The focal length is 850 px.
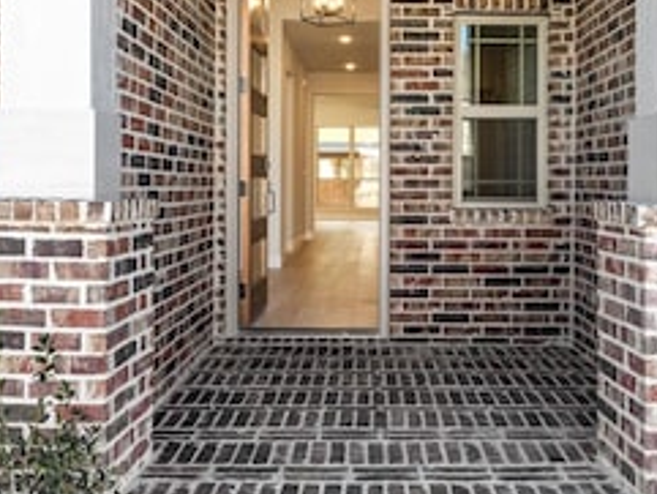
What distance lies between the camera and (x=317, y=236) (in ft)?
47.5

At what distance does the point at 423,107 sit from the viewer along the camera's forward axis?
5.03 meters

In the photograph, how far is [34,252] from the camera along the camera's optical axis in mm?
2743

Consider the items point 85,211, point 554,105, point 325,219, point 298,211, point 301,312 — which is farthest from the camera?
point 325,219

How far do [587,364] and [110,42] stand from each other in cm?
286

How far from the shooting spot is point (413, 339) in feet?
16.4

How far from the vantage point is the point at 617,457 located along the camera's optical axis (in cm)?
291

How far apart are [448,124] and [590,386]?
5.89ft

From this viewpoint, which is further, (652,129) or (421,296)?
(421,296)

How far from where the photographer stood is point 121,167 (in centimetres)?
304

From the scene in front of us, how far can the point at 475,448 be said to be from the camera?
320 centimetres

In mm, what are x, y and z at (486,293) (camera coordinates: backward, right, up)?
(-5023, 947, -264)

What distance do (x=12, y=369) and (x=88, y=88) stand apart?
92 cm

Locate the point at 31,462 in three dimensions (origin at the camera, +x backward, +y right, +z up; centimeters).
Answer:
(-243, -81, -58)

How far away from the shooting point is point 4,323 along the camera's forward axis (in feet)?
9.07

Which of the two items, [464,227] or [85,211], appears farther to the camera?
[464,227]

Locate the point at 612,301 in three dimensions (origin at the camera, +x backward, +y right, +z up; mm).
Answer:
(-2987, 1012, -188)

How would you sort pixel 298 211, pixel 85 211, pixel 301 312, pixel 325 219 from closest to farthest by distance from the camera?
pixel 85 211, pixel 301 312, pixel 298 211, pixel 325 219

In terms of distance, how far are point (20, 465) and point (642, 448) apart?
1906mm

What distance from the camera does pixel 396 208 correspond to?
16.6 ft

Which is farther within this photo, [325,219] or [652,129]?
[325,219]

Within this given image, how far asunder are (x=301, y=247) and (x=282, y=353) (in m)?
7.35

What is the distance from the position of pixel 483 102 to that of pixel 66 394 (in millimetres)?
3304
